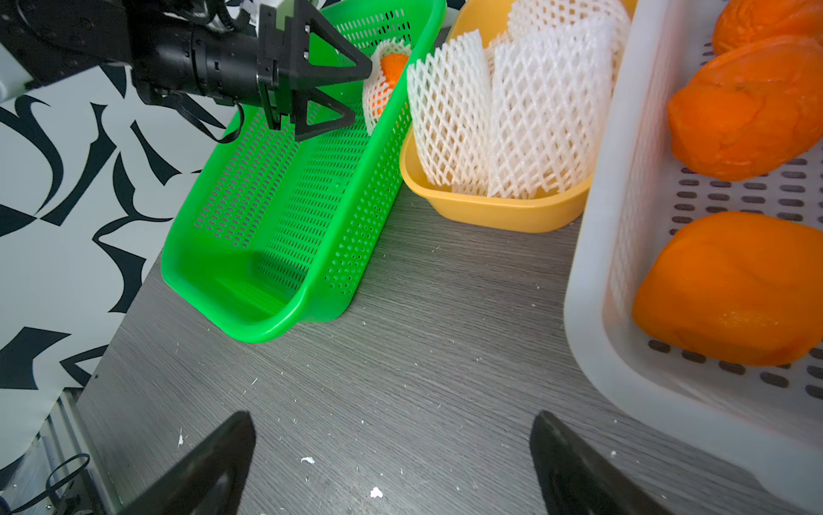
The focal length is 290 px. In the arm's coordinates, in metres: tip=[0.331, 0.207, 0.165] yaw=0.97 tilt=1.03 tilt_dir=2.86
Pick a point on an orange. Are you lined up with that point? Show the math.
Orange: pixel (730, 294)
Where the gripper would land, going straight down: (493, 425)
Gap right in the picture ≈ 0.125 m
Gap up in the picture ≈ 0.049 m
Picture right, in the arm's axes = (cos(yaw), sin(yaw)) = (cos(0.97), sin(0.97)) = (0.565, 0.825)
Picture up, in the arm's axes = (-sin(yaw), cos(yaw)) = (-0.825, 0.565)
Move = gap right · picture right + gap up · picture up = 0.125 · (0.565, 0.825) + 0.049 · (-0.825, 0.565) = (0.030, 0.131) m
Target = tip + move = (0.331, 0.207) + (0.030, 0.131) = (0.361, 0.338) m
Length of the move = √(0.030² + 0.131²) = 0.134 m
Lined up (within 0.02 m)? 0.134 ≥ 0.02, so no
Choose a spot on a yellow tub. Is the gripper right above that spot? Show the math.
Yellow tub: pixel (538, 215)
Where the gripper would land, going straight down: (493, 425)
Gap right in the picture ≈ 0.060 m
Gap up in the picture ≈ 0.123 m
Picture right, in the arm's axes = (cos(yaw), sin(yaw)) = (cos(0.97), sin(0.97)) = (0.565, 0.825)
Picture up, in the arm's axes = (-sin(yaw), cos(yaw)) = (-0.825, 0.565)
Move = gap right · picture right + gap up · picture up = 0.060 · (0.565, 0.825) + 0.123 · (-0.825, 0.565) = (-0.068, 0.119) m
Target = tip + move = (0.331, 0.207) + (-0.068, 0.119) = (0.263, 0.326) m
Length of the move = √((-0.068)² + 0.119²) = 0.137 m
Lined up (within 0.02 m)? 0.137 ≥ 0.02, so no
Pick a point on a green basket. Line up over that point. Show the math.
Green basket: pixel (284, 211)
Where the gripper would land, going straight down: (493, 425)
Gap right in the picture ≈ -0.255 m
Gap up in the picture ≈ 0.256 m
Picture right, in the arm's axes = (cos(yaw), sin(yaw)) = (cos(0.97), sin(0.97)) = (0.565, 0.825)
Picture up, in the arm's axes = (-sin(yaw), cos(yaw)) = (-0.825, 0.565)
Move = gap right · picture right + gap up · picture up = -0.255 · (0.565, 0.825) + 0.256 · (-0.825, 0.565) = (-0.355, -0.066) m
Target = tip + move = (0.331, 0.207) + (-0.355, -0.066) = (-0.024, 0.141) m
Length of the move = √((-0.355)² + (-0.066)²) = 0.361 m
Lined up already (within 0.02 m)? 0.361 ≥ 0.02, so no
